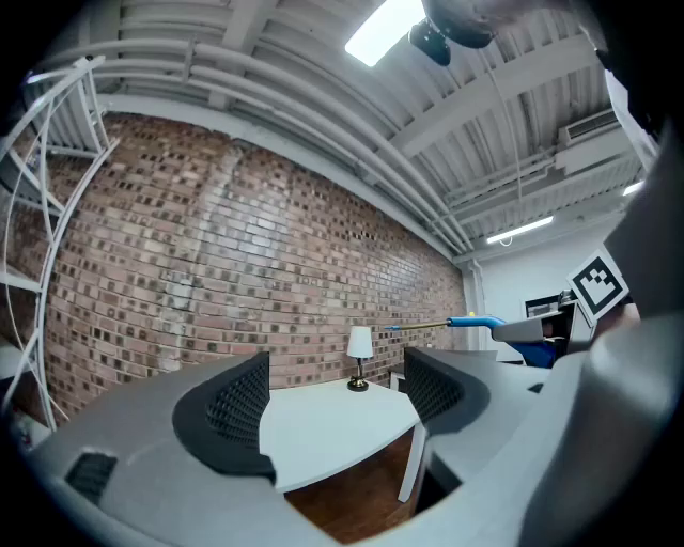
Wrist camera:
how far away is the point at [367, 229] from the camera in this shot
Options: 1085cm | 155cm | 296cm | 567cm
Answer: 155cm
When you look at this picture and think about how far things are from the camera, which would you say is nearer, the point at [324, 217] or the point at [437, 236]?
Options: the point at [437, 236] | the point at [324, 217]
Answer: the point at [324, 217]
I want to know how far the point at [397, 238] is from the camera.
Options: 798cm | 91cm | 387cm | 187cm
Answer: 187cm
Could you tell me how far apart the point at [395, 209] and the point at [324, 217] really are?
Options: 44cm | 210cm | 125cm | 75cm
Answer: 125cm
